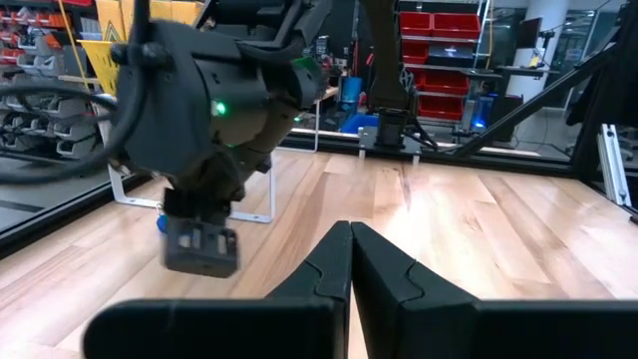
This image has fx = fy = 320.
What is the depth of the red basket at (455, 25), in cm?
346.4
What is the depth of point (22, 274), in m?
0.28
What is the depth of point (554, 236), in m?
0.40
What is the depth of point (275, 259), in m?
0.33
